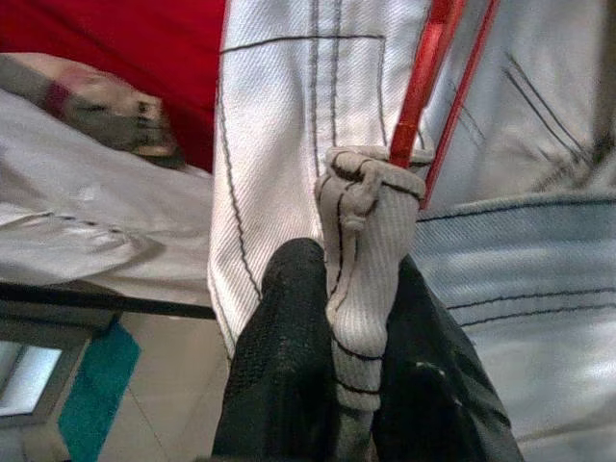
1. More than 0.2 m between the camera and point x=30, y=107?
Yes
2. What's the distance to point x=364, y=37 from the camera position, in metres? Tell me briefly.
Estimated at 0.10 m.
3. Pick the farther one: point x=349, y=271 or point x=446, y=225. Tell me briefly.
Point x=446, y=225 is further.
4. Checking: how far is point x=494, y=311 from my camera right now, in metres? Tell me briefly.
Point x=494, y=311 sits about 0.10 m away.
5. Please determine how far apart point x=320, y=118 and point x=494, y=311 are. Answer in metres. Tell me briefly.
Estimated: 0.07 m.
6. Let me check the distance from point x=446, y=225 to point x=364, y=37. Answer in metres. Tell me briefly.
Close to 0.05 m.
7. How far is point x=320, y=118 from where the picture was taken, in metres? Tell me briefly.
I'd say 0.10 m.
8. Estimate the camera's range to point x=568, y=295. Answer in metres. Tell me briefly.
It's roughly 0.11 m from the lens.
